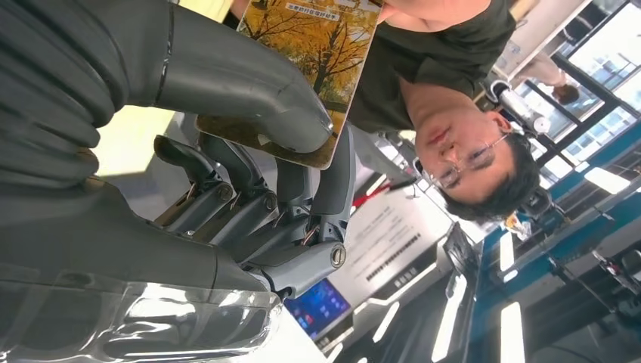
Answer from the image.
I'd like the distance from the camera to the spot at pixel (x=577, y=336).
I'd estimate 2.51 metres.
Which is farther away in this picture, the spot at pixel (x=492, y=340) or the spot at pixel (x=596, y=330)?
I'd go with the spot at pixel (x=492, y=340).
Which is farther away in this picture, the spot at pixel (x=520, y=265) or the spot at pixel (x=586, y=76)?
The spot at pixel (x=586, y=76) is deeper.
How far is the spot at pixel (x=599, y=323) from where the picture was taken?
It's about 2.48 metres away.
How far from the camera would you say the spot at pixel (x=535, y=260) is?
About 3.73 metres from the camera.
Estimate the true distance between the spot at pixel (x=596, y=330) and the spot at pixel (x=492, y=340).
Around 0.84 metres, point to point.
